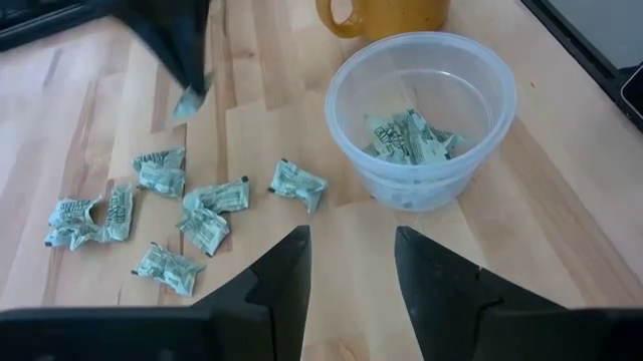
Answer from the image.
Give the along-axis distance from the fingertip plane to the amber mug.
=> 9.6 inches more.
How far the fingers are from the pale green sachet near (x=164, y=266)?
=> About 8.1 inches from the pale green sachet near (x=164, y=266).
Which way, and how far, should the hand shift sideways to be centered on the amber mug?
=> Approximately 1.6 inches right.
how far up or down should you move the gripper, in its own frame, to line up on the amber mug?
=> Move 3.9 inches up.
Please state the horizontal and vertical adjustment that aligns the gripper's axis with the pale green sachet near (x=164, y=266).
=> The in-plane displacement from the gripper axis to the pale green sachet near (x=164, y=266) amounts to 5.4 inches left and 3.7 inches down.
